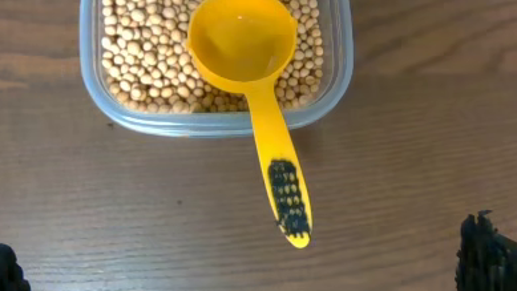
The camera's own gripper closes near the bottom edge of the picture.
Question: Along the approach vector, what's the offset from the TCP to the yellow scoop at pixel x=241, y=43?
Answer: The yellow scoop at pixel x=241, y=43: 0.196 meters.

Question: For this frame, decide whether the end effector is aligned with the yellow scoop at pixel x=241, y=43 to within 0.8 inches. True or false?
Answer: true

